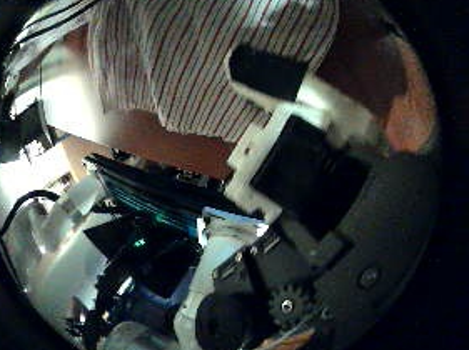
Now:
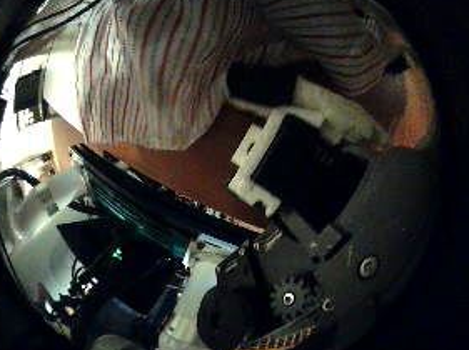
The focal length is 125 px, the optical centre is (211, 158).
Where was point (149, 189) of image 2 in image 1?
[158, 177]
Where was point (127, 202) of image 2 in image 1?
[143, 194]
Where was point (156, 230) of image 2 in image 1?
[172, 215]
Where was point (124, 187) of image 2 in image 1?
[138, 181]
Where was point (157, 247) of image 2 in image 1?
[174, 230]
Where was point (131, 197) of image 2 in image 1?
[143, 188]
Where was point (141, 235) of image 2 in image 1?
[159, 223]
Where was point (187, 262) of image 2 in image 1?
[201, 240]
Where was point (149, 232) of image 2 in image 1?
[166, 218]
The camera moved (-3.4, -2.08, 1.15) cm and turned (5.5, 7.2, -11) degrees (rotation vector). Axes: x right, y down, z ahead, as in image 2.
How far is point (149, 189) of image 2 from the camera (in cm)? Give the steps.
Same point in image 1: (158, 177)
Lens distortion: too large to triangulate
Depth ≈ 23.6 cm
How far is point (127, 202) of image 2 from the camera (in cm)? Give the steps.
Same point in image 1: (143, 194)
Lens distortion: too large to triangulate
Depth ≈ 22.4 cm
